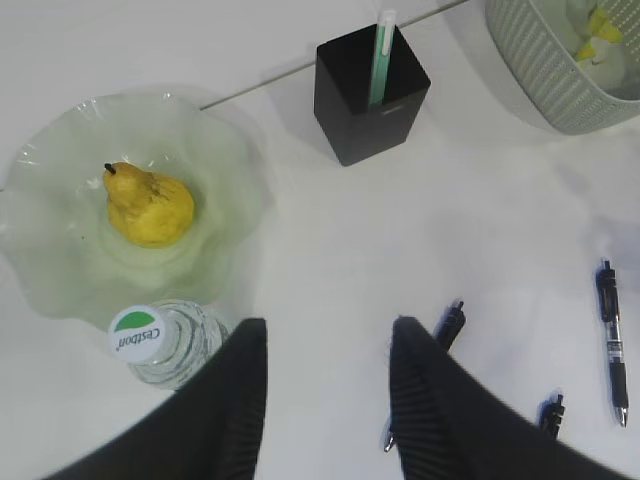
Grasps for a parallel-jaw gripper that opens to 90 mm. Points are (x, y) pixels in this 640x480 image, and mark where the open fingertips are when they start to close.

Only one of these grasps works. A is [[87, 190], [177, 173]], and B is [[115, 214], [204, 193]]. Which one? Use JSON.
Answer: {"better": "A", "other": "slips"}

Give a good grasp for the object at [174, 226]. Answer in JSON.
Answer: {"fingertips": [[90, 199], [193, 187]]}

